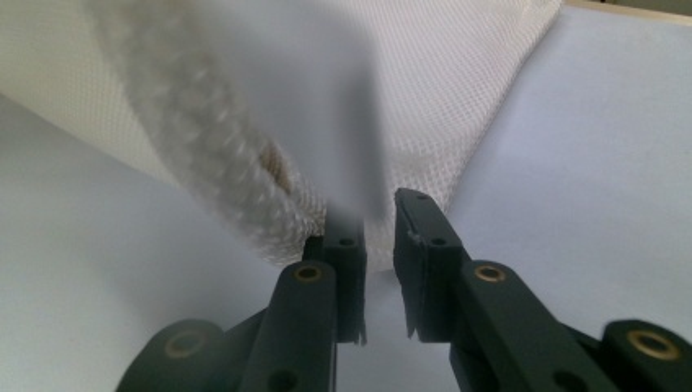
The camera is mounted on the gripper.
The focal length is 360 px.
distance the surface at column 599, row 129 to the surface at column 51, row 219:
33 cm
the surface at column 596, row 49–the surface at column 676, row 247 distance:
17 cm
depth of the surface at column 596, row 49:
26 cm
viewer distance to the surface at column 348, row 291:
8 cm
